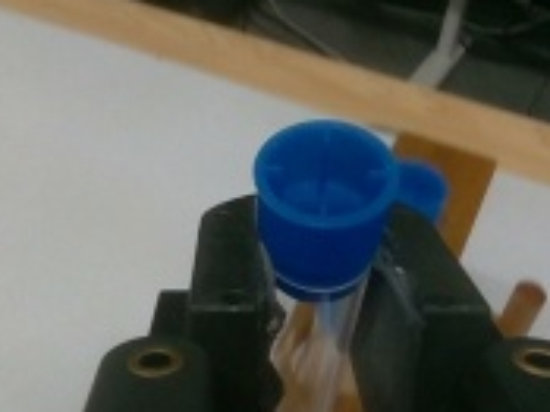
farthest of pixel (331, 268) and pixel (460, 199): Pixel (460, 199).
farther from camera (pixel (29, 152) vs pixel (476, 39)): Pixel (476, 39).
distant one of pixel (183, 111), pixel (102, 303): Pixel (183, 111).
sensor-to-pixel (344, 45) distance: 1833 millimetres.
